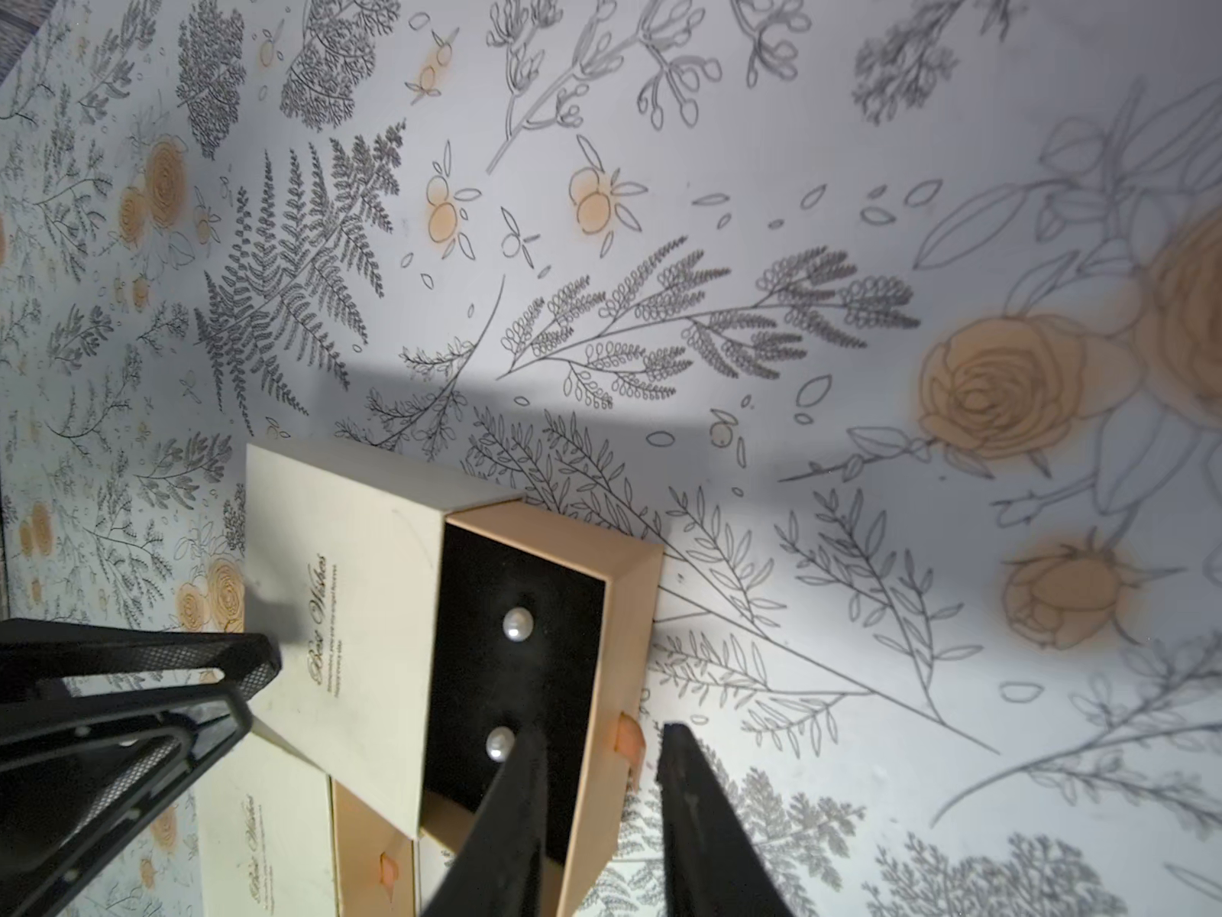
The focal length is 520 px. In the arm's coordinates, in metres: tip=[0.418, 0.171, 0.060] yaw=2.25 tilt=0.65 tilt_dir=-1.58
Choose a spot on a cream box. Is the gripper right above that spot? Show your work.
Cream box: at (341, 588)
Spot straight below the gripper: (689, 660)
Error right in the picture ≈ -0.092 m
Error up in the picture ≈ 0.013 m
Picture right, in the arm's axes = (cos(yaw), sin(yaw)) = (cos(2.25), sin(2.25)) = (-0.628, 0.778)
Picture up, in the arm's axes = (-sin(yaw), cos(yaw)) = (-0.778, -0.628)
Move = error right × picture right + error up × picture up = -0.092 × (-0.628, 0.778) + 0.013 × (-0.778, -0.628) = (0.048, -0.080) m
Goal = tip + move = (0.418, 0.171) + (0.048, -0.080) = (0.466, 0.091) m
Length of the move = √(0.048² + (-0.080)²) = 0.093 m
Lined up (within 0.02 m)? 0.093 ≥ 0.02, so no
